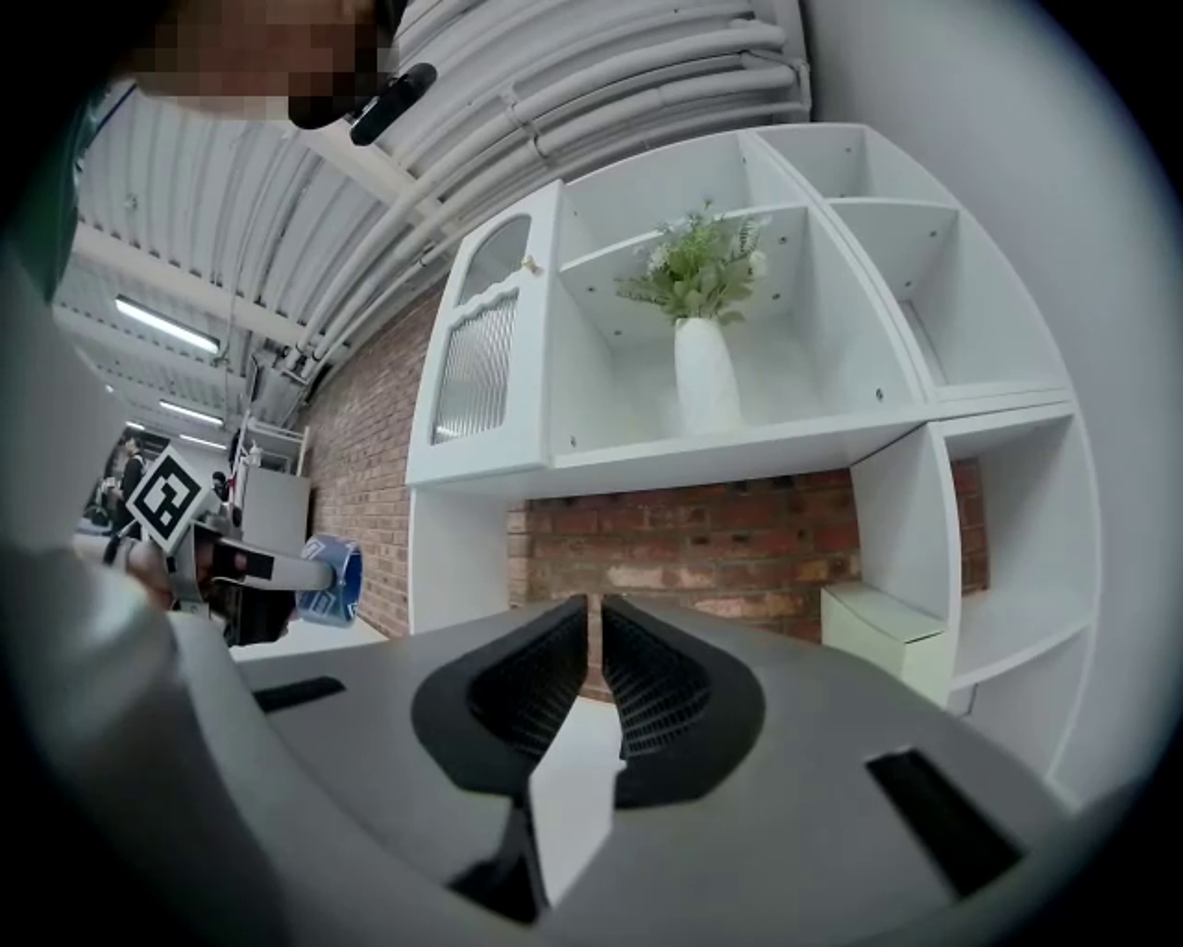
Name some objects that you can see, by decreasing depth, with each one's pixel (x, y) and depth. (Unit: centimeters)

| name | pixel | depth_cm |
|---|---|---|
| white vase | [708, 398] | 31.8 |
| green plant | [703, 267] | 30.0 |

